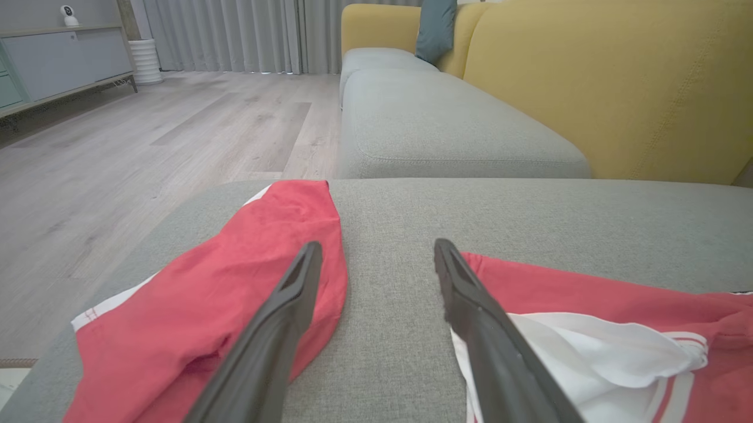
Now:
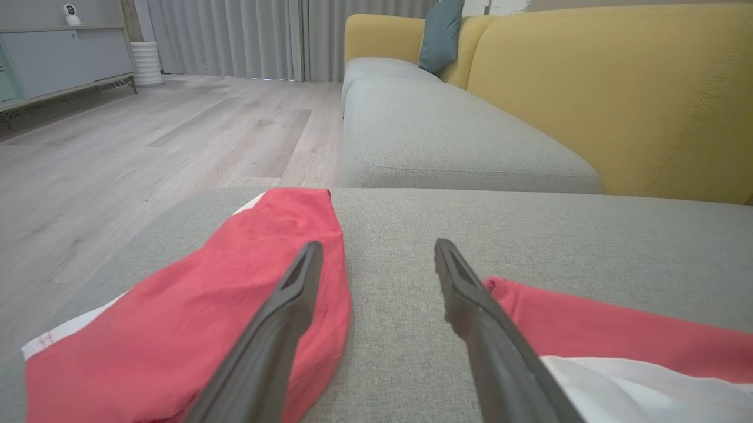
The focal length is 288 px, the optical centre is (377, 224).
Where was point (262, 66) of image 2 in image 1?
[260, 60]
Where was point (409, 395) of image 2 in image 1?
[395, 347]
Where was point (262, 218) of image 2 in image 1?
[270, 207]
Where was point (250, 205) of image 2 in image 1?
[259, 197]
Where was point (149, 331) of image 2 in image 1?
[185, 296]
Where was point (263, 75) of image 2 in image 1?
[261, 69]
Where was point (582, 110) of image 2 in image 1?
[572, 96]
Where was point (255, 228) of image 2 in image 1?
[264, 215]
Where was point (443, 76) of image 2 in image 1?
[440, 65]
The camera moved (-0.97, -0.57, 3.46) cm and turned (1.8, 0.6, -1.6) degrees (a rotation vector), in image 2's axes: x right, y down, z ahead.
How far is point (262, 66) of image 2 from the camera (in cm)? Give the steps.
Match in image 1: (260, 60)
Lens distortion: small
Corrected for the turn = (260, 60) rotated by (-1.8, -0.6, 1.6) degrees = (263, 68)
Parallax in y = 68 − 66 = 2 px, too small to triangulate
Depth ≈ 320.8 cm
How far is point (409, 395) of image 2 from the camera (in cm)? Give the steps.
Match in image 1: (395, 347)
Lens distortion: small
Corrected for the turn = (395, 347) rotated by (-1.8, -0.6, 1.6) degrees = (389, 358)
Parallax in y = 358 − 395 = -37 px
Pixels from centre = 358 − 224 = 134 px
Depth = (focal length × move down − pixels from centre × move ahead) / parallax = (288 × (-0.57) − 134 × 3.46) / (-37) = (-164.16 − 463.64) / (-37) = -627.8 / (-37) = 17.0 cm
